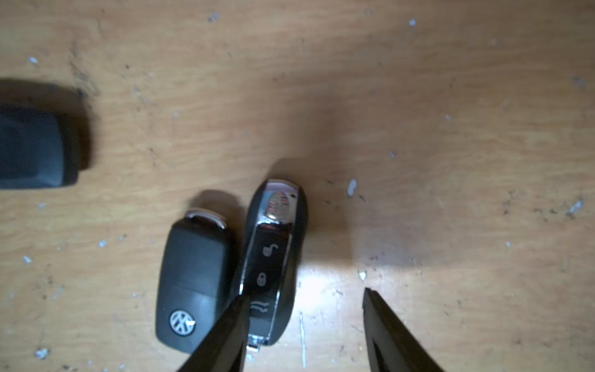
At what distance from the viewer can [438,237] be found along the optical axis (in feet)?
0.352

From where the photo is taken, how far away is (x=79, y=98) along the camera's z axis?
10.6cm

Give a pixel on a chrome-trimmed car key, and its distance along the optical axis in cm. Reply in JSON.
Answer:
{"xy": [273, 258], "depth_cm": 8.8}

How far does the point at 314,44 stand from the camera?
0.096m

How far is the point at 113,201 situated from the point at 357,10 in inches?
5.93

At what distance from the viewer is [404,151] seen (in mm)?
101

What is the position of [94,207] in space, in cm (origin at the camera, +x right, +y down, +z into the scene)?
(-10.9, 1.1, 11.5)

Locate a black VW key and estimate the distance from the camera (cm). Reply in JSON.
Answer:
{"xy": [191, 280], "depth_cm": 10.0}

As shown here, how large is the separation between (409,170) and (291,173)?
2.28 inches

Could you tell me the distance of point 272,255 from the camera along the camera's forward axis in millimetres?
88

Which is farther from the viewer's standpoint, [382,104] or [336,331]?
[336,331]

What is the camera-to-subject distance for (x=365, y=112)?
0.100 metres

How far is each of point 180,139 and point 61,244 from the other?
9.1 cm

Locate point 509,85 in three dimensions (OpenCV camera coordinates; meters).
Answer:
(0.098, -0.043, 0.094)

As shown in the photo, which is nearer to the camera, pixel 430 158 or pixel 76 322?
pixel 430 158

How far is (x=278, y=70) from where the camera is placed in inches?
3.89

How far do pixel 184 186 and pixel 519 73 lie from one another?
16.8 centimetres

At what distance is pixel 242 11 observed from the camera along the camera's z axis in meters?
0.096
